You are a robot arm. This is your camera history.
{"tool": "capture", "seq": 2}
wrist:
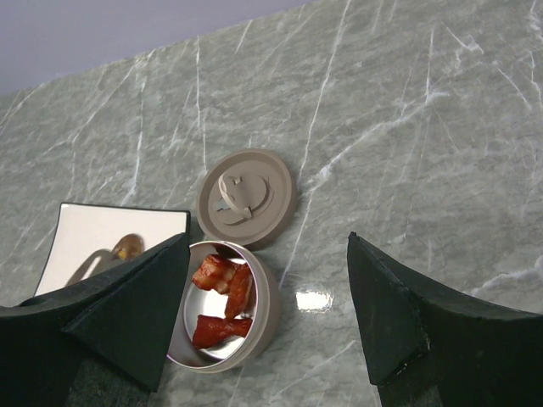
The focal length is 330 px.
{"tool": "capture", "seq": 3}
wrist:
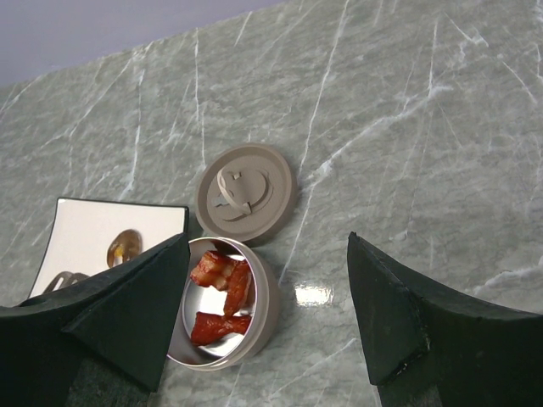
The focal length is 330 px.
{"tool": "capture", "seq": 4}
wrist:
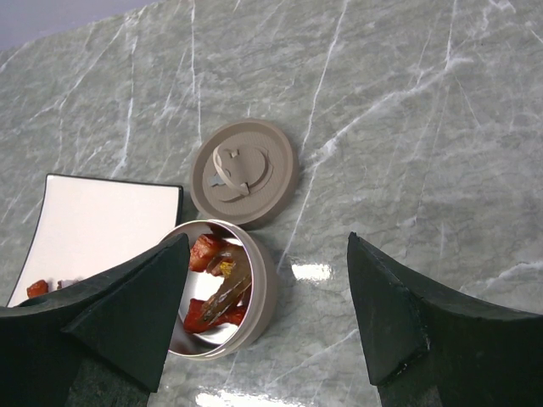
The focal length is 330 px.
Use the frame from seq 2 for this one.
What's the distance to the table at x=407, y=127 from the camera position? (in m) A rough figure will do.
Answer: From the lens, the table at x=407, y=127 is about 0.34 m away.
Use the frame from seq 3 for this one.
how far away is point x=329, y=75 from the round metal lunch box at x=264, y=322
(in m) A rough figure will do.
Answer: The 3D distance between the round metal lunch box at x=264, y=322 and point x=329, y=75 comes to 0.29 m.
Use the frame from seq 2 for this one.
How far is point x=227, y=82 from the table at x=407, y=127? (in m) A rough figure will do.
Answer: Going straight from point x=227, y=82 to the table at x=407, y=127 covers 0.25 m.
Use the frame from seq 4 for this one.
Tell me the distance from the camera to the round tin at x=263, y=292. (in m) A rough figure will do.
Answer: The distance from the camera to the round tin at x=263, y=292 is 0.26 m.
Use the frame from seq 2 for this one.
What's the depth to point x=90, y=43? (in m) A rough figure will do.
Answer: The camera sees point x=90, y=43 at a depth of 0.56 m.
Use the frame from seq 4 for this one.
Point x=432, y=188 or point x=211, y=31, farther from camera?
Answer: Of point x=432, y=188 and point x=211, y=31, the one sitting further away is point x=211, y=31.
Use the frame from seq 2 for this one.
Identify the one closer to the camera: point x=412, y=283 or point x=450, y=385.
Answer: Looking at point x=412, y=283 and point x=450, y=385, what sits nearer the lens is point x=450, y=385.
